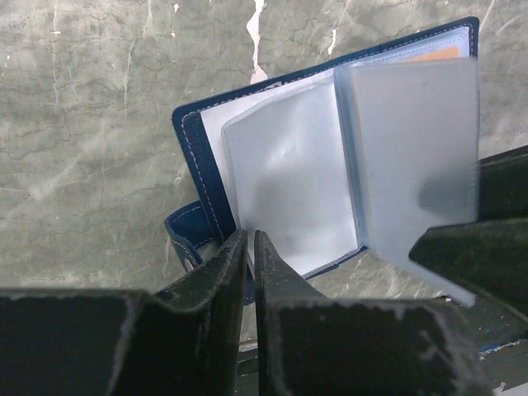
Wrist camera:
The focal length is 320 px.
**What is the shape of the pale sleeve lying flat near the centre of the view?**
The sleeve is roughly rectangular.

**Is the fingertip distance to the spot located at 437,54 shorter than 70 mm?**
no

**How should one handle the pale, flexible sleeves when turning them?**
The sleeves should be turned gently by their edges so that they are not creased or torn.

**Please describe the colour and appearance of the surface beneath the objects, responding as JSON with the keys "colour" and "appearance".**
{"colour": "greyish green", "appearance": "stone-like with pale veins"}

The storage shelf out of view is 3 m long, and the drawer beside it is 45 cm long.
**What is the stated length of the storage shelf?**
The storage shelf is stated to be 3 m long.

